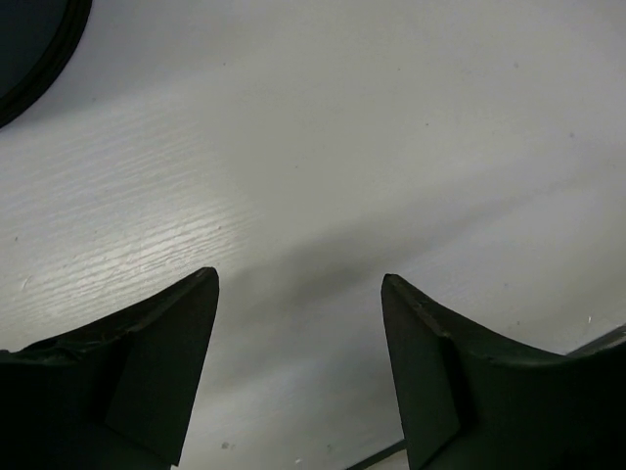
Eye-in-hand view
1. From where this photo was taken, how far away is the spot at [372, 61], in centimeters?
24.7 centimeters.
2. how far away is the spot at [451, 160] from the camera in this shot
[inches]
9.9 inches.
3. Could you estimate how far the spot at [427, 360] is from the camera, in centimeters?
8.7 centimeters.
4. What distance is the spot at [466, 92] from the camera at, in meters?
0.256 meters.
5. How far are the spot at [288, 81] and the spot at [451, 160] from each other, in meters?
0.117 meters.
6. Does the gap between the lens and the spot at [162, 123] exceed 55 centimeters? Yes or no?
No.
